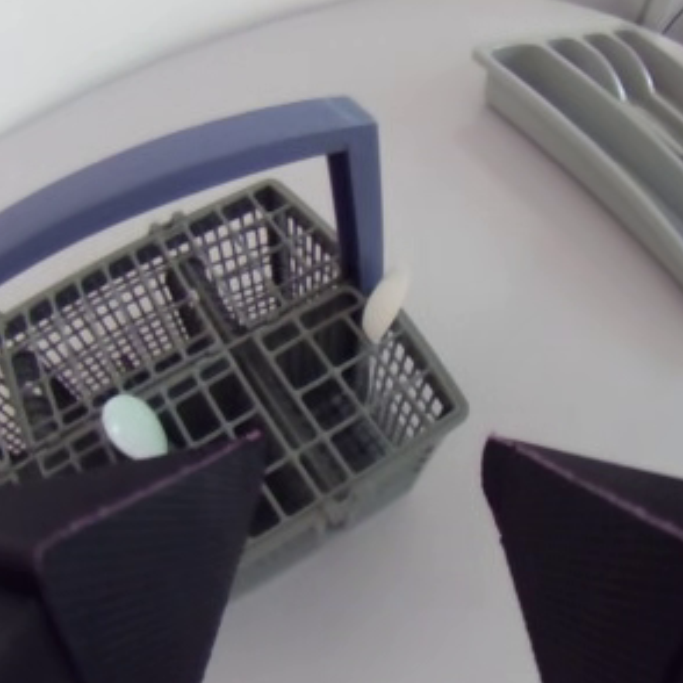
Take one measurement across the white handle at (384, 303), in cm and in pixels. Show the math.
True size: about 2.8 cm
Opposite edges: (367, 338), (401, 272)
Size in pixels = sqrt((401 - 367)^2 + (338 - 272)^2) = 74 px
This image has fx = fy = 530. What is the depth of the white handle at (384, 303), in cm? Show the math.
Depth = focal length * true size / size in pixels = 530 * 2.8 / 74 = 20.1 cm
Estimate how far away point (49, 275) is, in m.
0.350
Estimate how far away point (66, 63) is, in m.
0.449
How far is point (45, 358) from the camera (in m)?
0.198
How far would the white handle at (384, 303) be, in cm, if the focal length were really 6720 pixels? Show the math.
Depth = focal length * true size / size in pixels = 6720 * 2.8 / 74 = 254.3 cm
